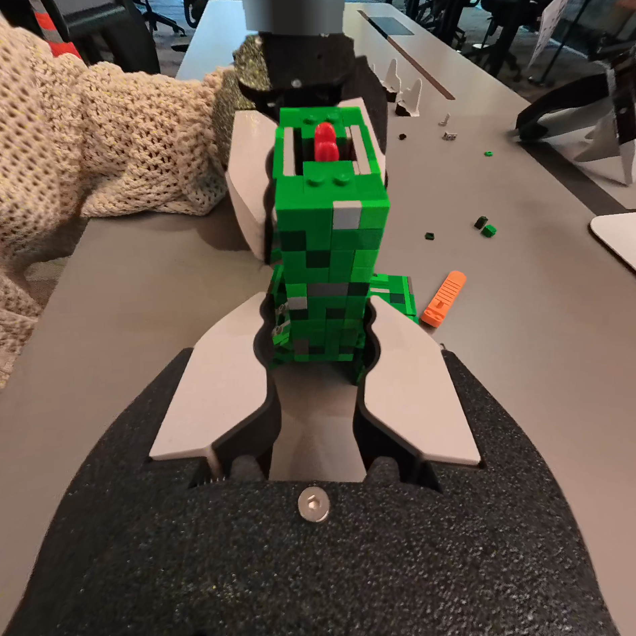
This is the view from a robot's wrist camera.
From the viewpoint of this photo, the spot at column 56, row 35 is 151.5 centimeters away.
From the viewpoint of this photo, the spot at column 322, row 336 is 13.1 centimeters away.
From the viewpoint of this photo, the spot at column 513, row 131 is 43.6 centimeters away.
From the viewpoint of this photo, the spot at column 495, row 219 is 30.9 centimeters away.
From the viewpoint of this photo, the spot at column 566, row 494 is 16.2 centimeters away.
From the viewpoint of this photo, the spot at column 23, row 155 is 22.6 centimeters away.
